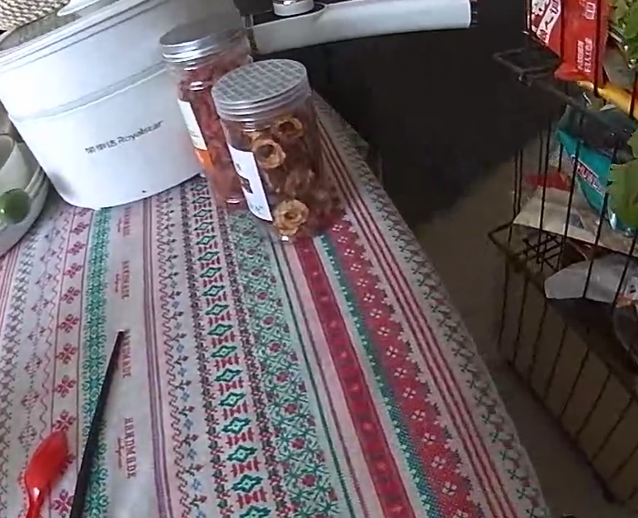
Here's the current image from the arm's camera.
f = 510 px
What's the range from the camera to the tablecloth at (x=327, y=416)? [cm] Close to 25.5cm.
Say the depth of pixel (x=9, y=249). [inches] Maybe 16.9in.
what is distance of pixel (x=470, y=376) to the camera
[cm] It's 26.0cm away.
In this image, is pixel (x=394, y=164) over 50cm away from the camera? yes
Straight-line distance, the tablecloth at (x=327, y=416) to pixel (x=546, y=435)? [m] Roughly 0.383m in a straight line.
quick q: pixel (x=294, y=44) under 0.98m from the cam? yes
